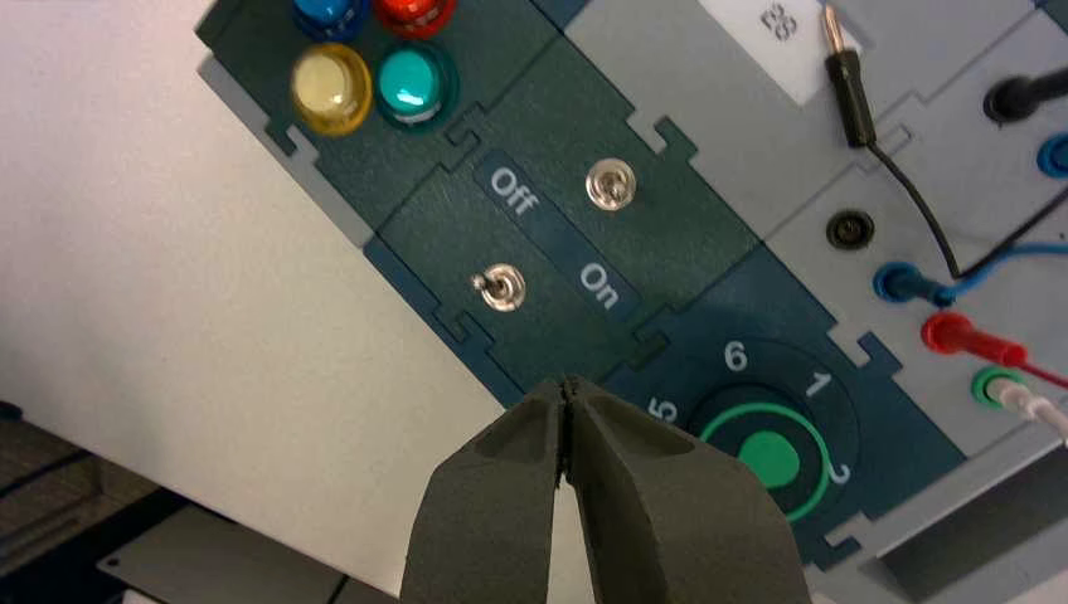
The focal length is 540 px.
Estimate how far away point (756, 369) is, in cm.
18.8
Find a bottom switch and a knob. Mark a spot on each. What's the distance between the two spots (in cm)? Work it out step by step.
Bottom switch: pixel (499, 287), depth ≈ 20.1 cm
Knob: pixel (768, 458), depth ≈ 17.0 cm
Gap in the image plane ≈ 10.4 cm
Depth gap = 20.1 - 17.0 = 3.1 cm
Distance = √(gap in the image plane² + depth gap²) = √(10.4² + 3.1²) = 10.9 cm
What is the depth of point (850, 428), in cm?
18.4
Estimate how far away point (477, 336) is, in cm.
20.6
